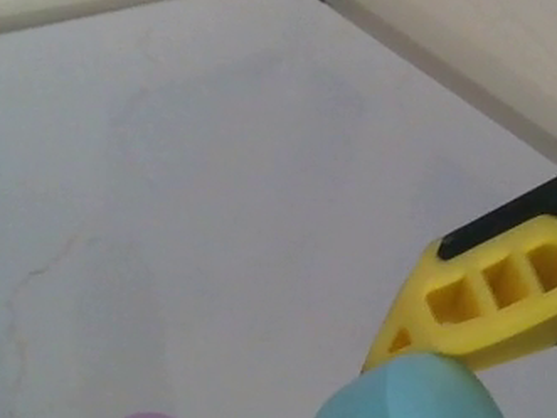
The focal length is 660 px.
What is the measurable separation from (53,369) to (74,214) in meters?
0.119

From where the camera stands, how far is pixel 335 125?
1.947 ft

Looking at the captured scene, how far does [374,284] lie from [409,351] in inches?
12.71

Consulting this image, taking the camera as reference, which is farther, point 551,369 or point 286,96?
point 286,96

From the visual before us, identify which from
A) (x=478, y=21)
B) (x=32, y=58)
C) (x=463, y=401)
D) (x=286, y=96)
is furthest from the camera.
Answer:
(x=478, y=21)

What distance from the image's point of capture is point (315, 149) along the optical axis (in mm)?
562

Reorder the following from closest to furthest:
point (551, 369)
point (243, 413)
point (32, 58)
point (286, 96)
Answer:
point (243, 413)
point (551, 369)
point (32, 58)
point (286, 96)

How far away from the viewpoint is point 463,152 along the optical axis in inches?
23.87

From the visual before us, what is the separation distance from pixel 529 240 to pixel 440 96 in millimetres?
559

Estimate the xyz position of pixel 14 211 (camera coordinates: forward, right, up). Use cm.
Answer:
(44.8, -16.5, -0.3)

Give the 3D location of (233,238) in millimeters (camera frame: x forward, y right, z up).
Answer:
(468, -30, -21)

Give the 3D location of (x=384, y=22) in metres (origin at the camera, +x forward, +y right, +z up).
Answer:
(0.808, 0.130, 0.225)

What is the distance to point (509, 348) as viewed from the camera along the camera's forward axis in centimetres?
14.4

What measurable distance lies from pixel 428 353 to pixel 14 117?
1.470 feet

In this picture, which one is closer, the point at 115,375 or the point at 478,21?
the point at 115,375

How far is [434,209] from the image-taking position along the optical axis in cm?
53.6

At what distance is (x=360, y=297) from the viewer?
0.449 m

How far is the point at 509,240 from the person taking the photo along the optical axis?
140 millimetres

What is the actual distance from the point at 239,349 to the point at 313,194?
0.527 ft

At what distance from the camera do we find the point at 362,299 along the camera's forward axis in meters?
0.448

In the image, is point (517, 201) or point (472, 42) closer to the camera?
point (517, 201)

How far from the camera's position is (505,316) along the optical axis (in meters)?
0.136

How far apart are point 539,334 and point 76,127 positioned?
17.29 inches
